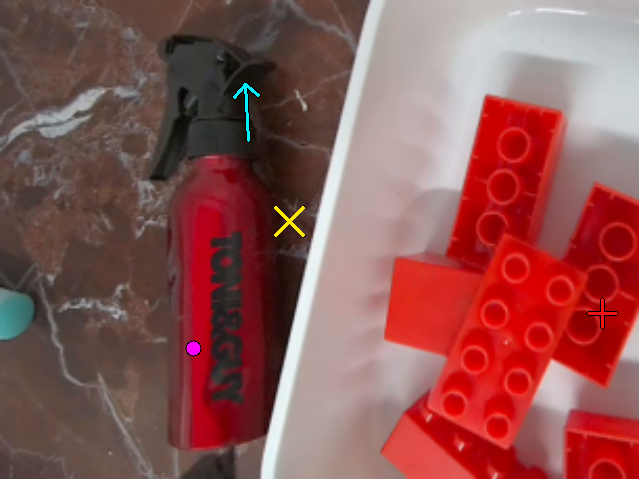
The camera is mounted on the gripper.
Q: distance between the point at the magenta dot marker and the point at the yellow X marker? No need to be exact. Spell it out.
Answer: Seven centimetres
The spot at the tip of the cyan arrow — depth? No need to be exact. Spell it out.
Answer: Twenty-five centimetres
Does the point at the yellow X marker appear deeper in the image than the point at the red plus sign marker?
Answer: Yes
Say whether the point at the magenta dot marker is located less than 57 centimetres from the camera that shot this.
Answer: Yes
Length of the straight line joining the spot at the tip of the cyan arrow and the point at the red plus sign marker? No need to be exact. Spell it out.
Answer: Eighteen centimetres
